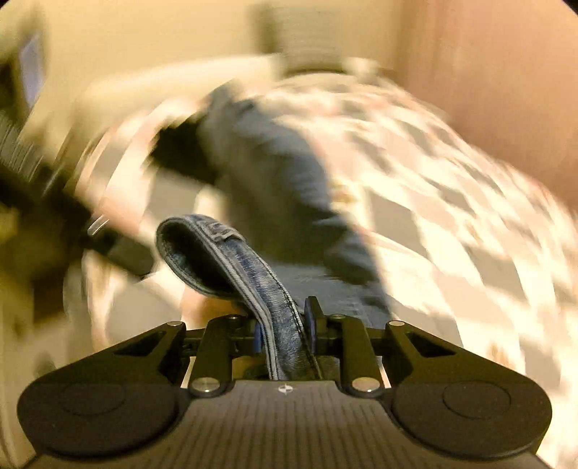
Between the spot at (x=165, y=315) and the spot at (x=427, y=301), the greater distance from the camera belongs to the spot at (x=427, y=301).
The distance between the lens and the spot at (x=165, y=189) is 46.6 centimetres.
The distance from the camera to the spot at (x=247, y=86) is 81.5 centimetres.
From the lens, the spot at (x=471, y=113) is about 126.2 centimetres away.
